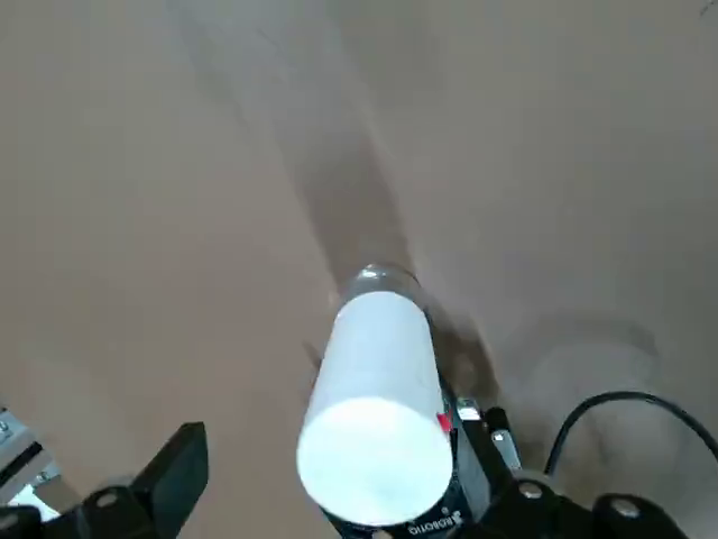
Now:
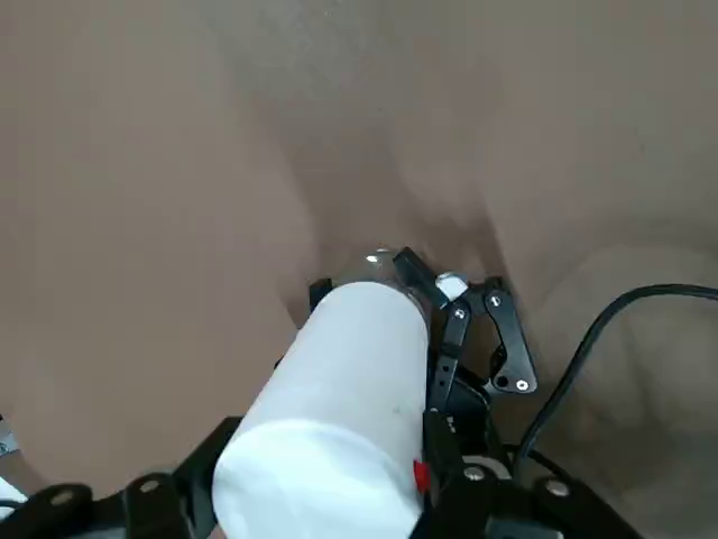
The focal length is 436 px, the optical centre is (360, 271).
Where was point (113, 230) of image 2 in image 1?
[140, 270]
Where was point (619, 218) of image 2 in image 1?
[578, 224]
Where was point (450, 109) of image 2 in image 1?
[431, 145]
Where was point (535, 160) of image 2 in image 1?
[505, 181]
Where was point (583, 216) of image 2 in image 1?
[549, 224]
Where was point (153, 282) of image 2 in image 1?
[179, 312]
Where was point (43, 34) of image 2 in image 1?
[67, 104]
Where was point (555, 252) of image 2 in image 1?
[529, 256]
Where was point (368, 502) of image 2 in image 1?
[417, 466]
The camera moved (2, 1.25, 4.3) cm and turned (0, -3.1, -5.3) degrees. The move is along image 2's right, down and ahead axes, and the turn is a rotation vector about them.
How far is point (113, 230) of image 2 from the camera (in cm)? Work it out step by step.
In image 1: (140, 270)
Lens distortion: small
Corrected for the turn = (140, 270) rotated by (0, 3.1, 5.3) degrees = (170, 251)
Parallax in x = 170 - 113 = 57 px
Pixels from centre = 170 - 360 = -190 px
Depth = (focal length · move right - pixels from centre · move ahead) / parallax = (436 · 2 - (-190) · 4.3) / 57 = (872 - (-817)) / 57 = 1689 / 57 = 29.6 cm
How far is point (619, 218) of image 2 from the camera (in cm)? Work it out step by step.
In image 1: (578, 224)
Lens distortion: small
Corrected for the turn = (578, 224) rotated by (0, 3.1, 5.3) degrees = (612, 245)
Parallax in y = 245 - 218 = 27 px
Pixels from centre = 245 - 271 = -26 px
Depth = (focal length · move down - pixels from centre · move ahead) / parallax = (436 · 1.25 - (-26) · 4.3) / 27 = (545 - (-111.8)) / 27 = 656.8 / 27 = 24.3 cm
